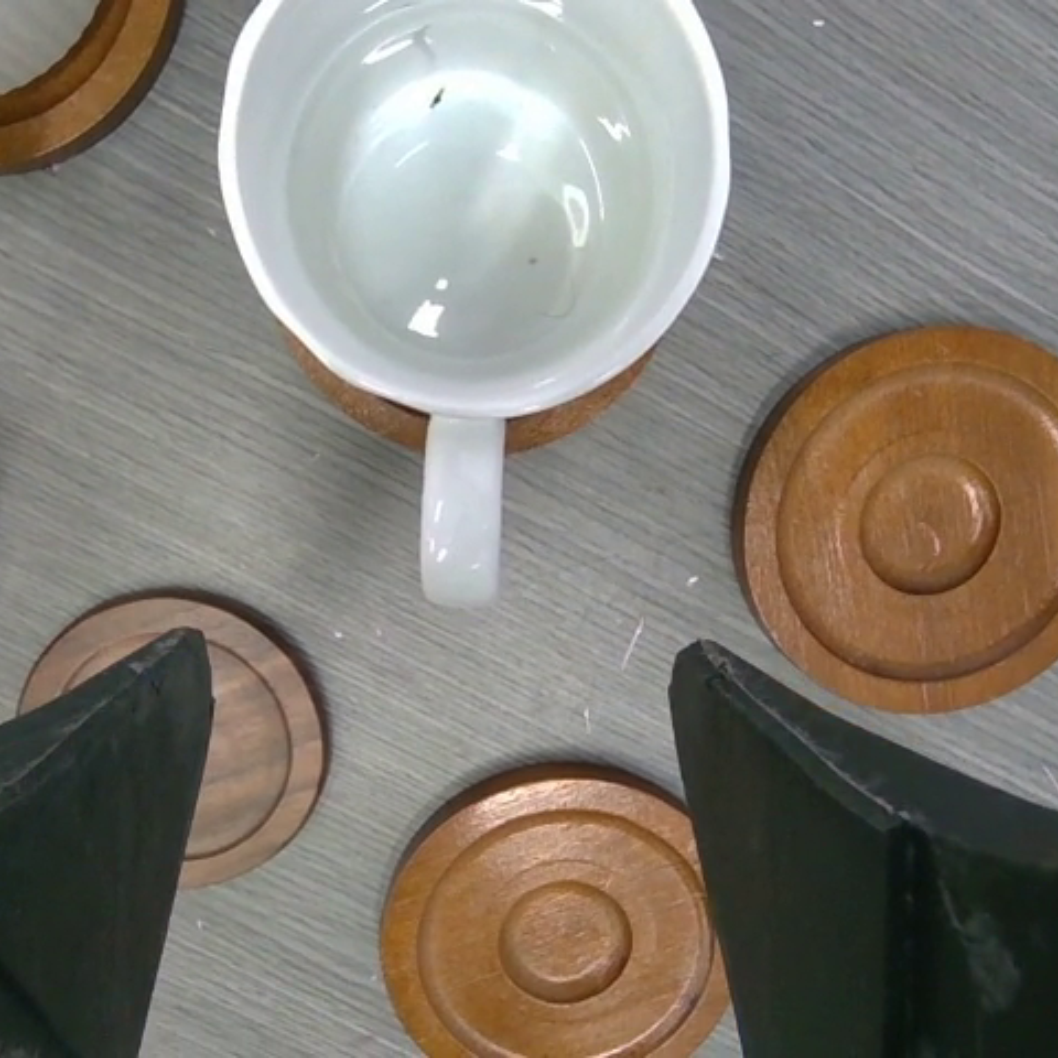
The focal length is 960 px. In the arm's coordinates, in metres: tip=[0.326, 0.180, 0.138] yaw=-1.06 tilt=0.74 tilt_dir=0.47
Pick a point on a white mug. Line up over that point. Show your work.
White mug: pixel (472, 199)
Going straight down, the gripper lands at: (435, 604)
Gap right in the image ≈ 0.011 m
Gap up in the image ≈ 0.093 m
Image right, in the arm's axes = (cos(yaw), sin(yaw)) = (cos(-1.06), sin(-1.06)) = (0.489, -0.872)
Image up, in the arm's axes = (-sin(yaw), cos(yaw)) = (0.872, 0.489)
Move = gap right · image right + gap up · image up = 0.011 · (0.489, -0.872) + 0.093 · (0.872, 0.489) = (0.086, 0.036) m
Target = tip + move = (0.326, 0.180) + (0.086, 0.036) = (0.412, 0.216) m
Length of the move = √(0.086² + 0.036²) = 0.093 m
Already lined up (within 0.02 m)? 0.093 ≥ 0.02, so no
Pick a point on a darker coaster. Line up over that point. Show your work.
Darker coaster: pixel (252, 746)
Going straight down, the gripper lands at: (435, 604)
Gap right in the image ≈ -0.052 m
Gap up in the image ≈ -0.057 m
Image right, in the arm's axes = (cos(yaw), sin(yaw)) = (cos(-1.06), sin(-1.06)) = (0.489, -0.872)
Image up, in the arm's axes = (-sin(yaw), cos(yaw)) = (0.872, 0.489)
Move = gap right · image right + gap up · image up = -0.052 · (0.489, -0.872) + (-0.057) · (0.872, 0.489) = (-0.075, 0.017) m
Target = tip + move = (0.326, 0.180) + (-0.075, 0.017) = (0.251, 0.197) m
Length of the move = √((-0.075)² + 0.017²) = 0.077 m
Already lined up (within 0.02 m)? 0.077 ≥ 0.02, so no
